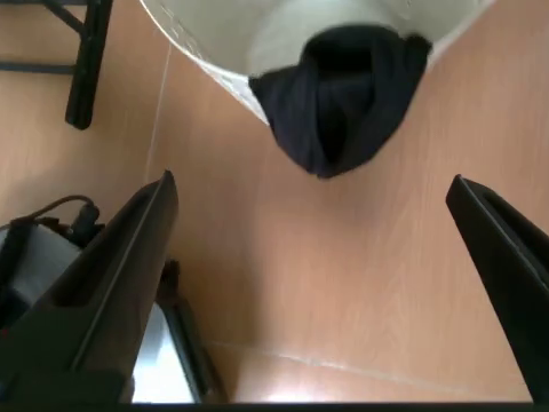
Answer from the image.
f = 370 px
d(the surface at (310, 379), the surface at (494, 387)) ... 12.4 inches.
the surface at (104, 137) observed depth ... 31.6 inches.
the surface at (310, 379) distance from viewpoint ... 26.5 inches.
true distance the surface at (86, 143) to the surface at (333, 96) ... 24.9 inches.
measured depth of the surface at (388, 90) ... 14.7 inches.
